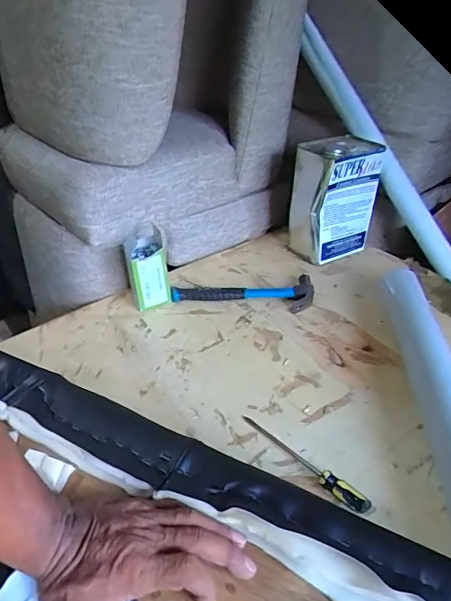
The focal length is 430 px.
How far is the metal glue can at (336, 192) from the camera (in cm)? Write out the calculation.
Opposite edges: (344, 136), (319, 265)
Real size parallel to the image plane ~ 27.6 cm
Apparent size = sqrt((344 - 319)**2 + (265 - 136)**2) = 131 px
Distance from the camera = focal length * real size / apparent size = 430 * 27.6 / 131 = 90.6 cm
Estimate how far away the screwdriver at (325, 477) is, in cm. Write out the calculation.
Opposite edges: (243, 418), (369, 511)
Real size parallel to the image plane ~ 19.5 cm
Apparent size = sqrt((369 - 243)**2 + (511 - 418)**2) = 157 px
Distance from the camera = focal length * real size / apparent size = 430 * 19.5 / 157 = 53.4 cm
